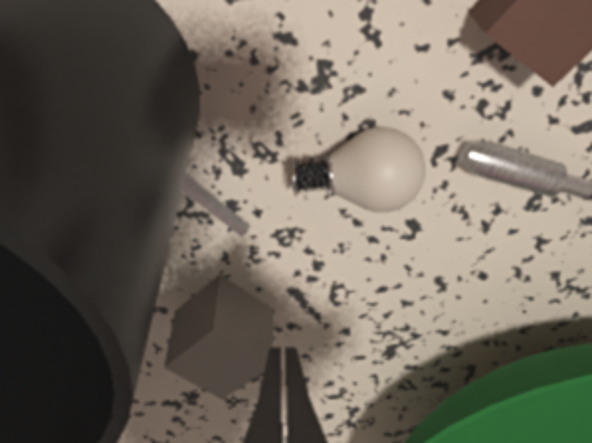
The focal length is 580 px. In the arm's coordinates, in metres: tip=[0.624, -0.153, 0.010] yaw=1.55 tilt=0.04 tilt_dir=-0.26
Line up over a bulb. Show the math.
Bulb: at (369, 171)
Where the gripper would land: (281, 122)
Error right in the picture ≈ 0.025 m
Error up in the picture ≈ -0.003 m
Picture right, in the arm's axes = (cos(yaw), sin(yaw)) = (cos(1.55), sin(1.55)) = (0.021, 1.000)
Picture up, in the arm's axes = (-sin(yaw), cos(yaw)) = (-1.000, 0.021)
Move = error right × picture right + error up × picture up = 0.025 × (0.021, 1.000) + (-0.003) × (-1.000, 0.021) = (0.004, 0.025) m
Goal = tip + move = (0.624, -0.153) + (0.004, 0.025) = (0.628, -0.128) m
Distance to move = √(0.004² + 0.025²) = 0.025 m
Lined up before the move (within 0.02 m)? 0.025 ≥ 0.02, so no
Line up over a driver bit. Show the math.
Driver bit: at (214, 206)
Where the gripper would land: (281, 122)
Error right in the picture ≈ -0.023 m
Error up in the picture ≈ -0.029 m
Picture right, in the arm's axes = (cos(yaw), sin(yaw)) = (cos(1.55), sin(1.55)) = (0.021, 1.000)
Picture up, in the arm's axes = (-sin(yaw), cos(yaw)) = (-1.000, 0.021)
Move = error right × picture right + error up × picture up = -0.023 × (0.021, 1.000) + (-0.029) × (-1.000, 0.021) = (0.029, -0.024) m
Goal = tip + move = (0.624, -0.153) + (0.029, -0.024) = (0.653, -0.177) m
Distance to move = √(0.029² + (-0.024)²) = 0.038 m
Lined up before the move (within 0.02 m)? 0.038 ≥ 0.02, so no
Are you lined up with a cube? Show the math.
Cube: at (220, 339)
Where the gripper would land: (281, 122)
Error right in the picture ≈ -0.023 m
Error up in the picture ≈ -0.069 m
Picture right, in the arm's axes = (cos(yaw), sin(yaw)) = (cos(1.55), sin(1.55)) = (0.021, 1.000)
Picture up, in the arm's axes = (-sin(yaw), cos(yaw)) = (-1.000, 0.021)
Move = error right × picture right + error up × picture up = -0.023 × (0.021, 1.000) + (-0.069) × (-1.000, 0.021) = (0.069, -0.024) m
Goal = tip + move = (0.624, -0.153) + (0.069, -0.024) = (0.693, -0.177) m
Distance to move = √(0.069² + (-0.024)²) = 0.073 m
Lined up (within 0.02 m)? 0.073 ≥ 0.02, so no
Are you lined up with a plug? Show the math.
Plug: at (537, 175)
Where the gripper would land: (281, 122)
Error right in the picture ≈ 0.080 m
Error up in the picture ≈ -0.014 m
Picture right, in the arm's axes = (cos(yaw), sin(yaw)) = (cos(1.55), sin(1.55)) = (0.021, 1.000)
Picture up, in the arm's axes = (-sin(yaw), cos(yaw)) = (-1.000, 0.021)
Move = error right × picture right + error up × picture up = 0.080 × (0.021, 1.000) + (-0.014) × (-1.000, 0.021) = (0.016, 0.080) m
Goal = tip + move = (0.624, -0.153) + (0.016, 0.080) = (0.640, -0.073) m
Distance to move = √(0.016² + 0.080²) = 0.082 m
Lined up (within 0.02 m)? 0.082 ≥ 0.02, so no
